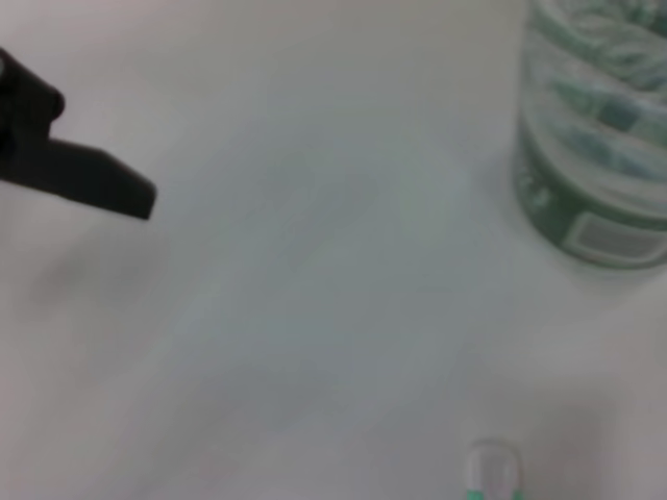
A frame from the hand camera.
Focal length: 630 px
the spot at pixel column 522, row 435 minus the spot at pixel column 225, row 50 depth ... -49 millimetres
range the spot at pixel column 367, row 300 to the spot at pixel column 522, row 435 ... 62 millimetres
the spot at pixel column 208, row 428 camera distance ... 211 millimetres
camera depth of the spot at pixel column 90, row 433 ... 221 millimetres
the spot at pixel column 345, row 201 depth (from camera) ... 216 millimetres
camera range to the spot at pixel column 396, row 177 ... 214 millimetres
